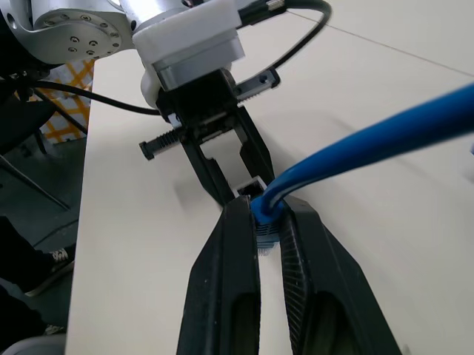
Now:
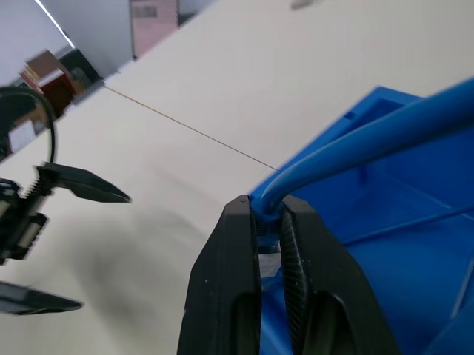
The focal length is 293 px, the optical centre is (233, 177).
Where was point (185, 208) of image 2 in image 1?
[390, 101]
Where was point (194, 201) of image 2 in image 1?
[402, 97]
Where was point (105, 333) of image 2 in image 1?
hidden
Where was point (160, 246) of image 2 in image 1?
[362, 122]
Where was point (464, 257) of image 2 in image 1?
out of view
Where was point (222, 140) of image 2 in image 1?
[429, 61]
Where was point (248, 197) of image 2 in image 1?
on the gripper
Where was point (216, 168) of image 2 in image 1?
[428, 79]
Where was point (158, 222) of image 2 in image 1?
[357, 104]
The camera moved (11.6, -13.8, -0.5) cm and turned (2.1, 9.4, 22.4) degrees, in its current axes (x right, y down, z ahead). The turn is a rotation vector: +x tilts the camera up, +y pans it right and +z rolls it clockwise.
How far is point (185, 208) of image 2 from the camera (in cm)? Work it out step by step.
Match in image 1: (390, 101)
Lens distortion: small
Without the rotation = (390, 101) rotated by (-2.1, -9.4, -22.4) degrees = (298, 75)
Parallax in y = 75 - 208 = -133 px
Pixels from centre = 75 - 177 = -102 px
Depth = (focal length × move down - pixels from centre × move ahead) / parallax = (293 × (-13.8) - (-102) × (-0.5)) / (-133) = (-4043.4 - 51) / (-133) = -4094.4 / (-133) = 30.8 cm
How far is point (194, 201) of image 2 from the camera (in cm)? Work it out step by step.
Match in image 1: (402, 97)
Lens distortion: small
Without the rotation = (402, 97) rotated by (-2.1, -9.4, -22.4) degrees = (306, 68)
Parallax in y = 68 - 201 = -133 px
Pixels from centre = 68 - 177 = -109 px
Depth = (focal length × move down - pixels from centre × move ahead) / parallax = (293 × (-13.8) - (-109) × (-0.5)) / (-133) = (-4043.4 - 54.5) / (-133) = -4097.9 / (-133) = 30.8 cm
